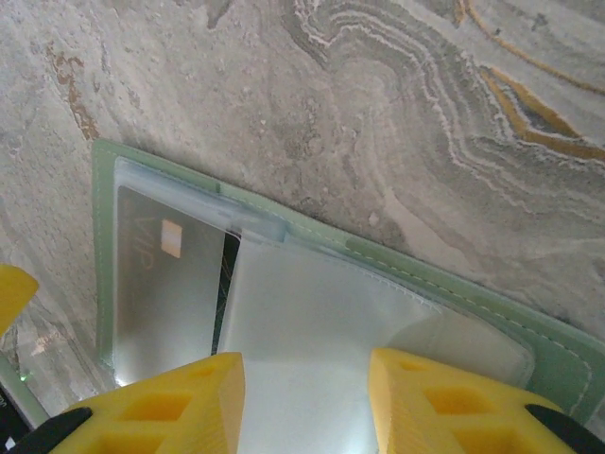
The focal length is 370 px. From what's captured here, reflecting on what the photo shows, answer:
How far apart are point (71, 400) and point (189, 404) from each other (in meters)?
0.196

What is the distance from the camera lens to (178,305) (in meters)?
0.136

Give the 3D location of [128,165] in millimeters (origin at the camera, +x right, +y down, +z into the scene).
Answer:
(-67, -23, 139)

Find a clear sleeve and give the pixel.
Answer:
[321, 323]

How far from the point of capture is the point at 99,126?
0.144m

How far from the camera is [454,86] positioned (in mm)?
76

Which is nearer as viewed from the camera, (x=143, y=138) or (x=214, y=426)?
(x=214, y=426)

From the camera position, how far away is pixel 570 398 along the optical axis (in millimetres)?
75

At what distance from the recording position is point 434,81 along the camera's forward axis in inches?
3.06

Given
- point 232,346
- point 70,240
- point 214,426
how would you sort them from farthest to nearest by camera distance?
point 70,240
point 232,346
point 214,426

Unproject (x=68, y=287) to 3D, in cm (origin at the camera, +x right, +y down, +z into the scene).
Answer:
(-11.9, 3.0, 18.5)

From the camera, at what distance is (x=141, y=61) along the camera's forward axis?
0.125 metres

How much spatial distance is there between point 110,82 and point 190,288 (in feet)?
0.269

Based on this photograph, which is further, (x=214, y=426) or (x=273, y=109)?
(x=273, y=109)

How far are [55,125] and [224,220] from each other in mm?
108

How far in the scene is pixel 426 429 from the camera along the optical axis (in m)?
0.057

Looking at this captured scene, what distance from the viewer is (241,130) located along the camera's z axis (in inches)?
4.22
